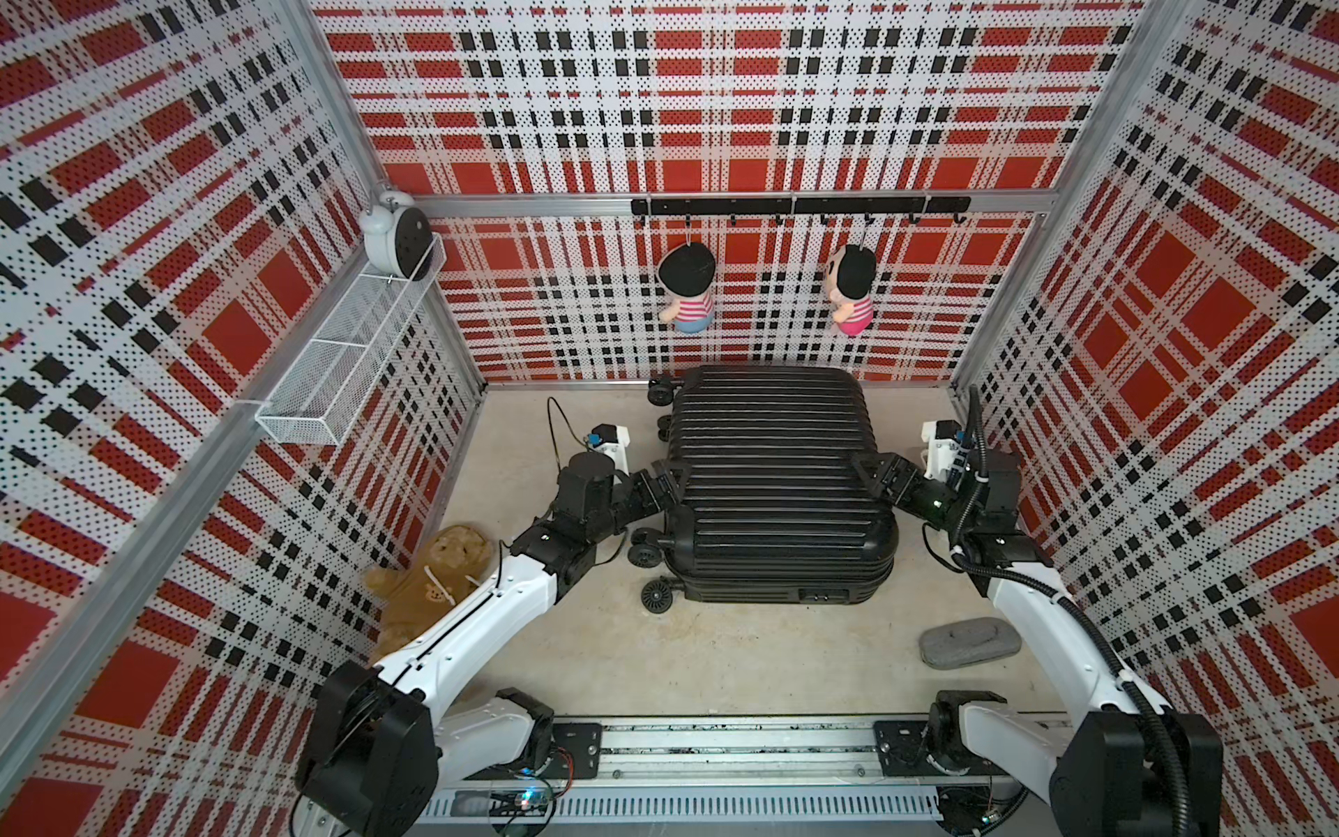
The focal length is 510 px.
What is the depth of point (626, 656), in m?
0.841
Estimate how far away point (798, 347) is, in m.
1.235
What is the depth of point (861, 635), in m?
0.861
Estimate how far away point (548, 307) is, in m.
1.120
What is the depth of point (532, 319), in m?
1.140
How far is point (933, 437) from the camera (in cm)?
74.4
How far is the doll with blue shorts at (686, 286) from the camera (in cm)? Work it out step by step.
Endpoints: (660, 286), (712, 286)
True span: about 9.8 cm
Span in pixels = 712 - 660 = 52 px
Depth = focal length * true span / span in pixels = 510 * 9.8 / 52 = 96.1 cm
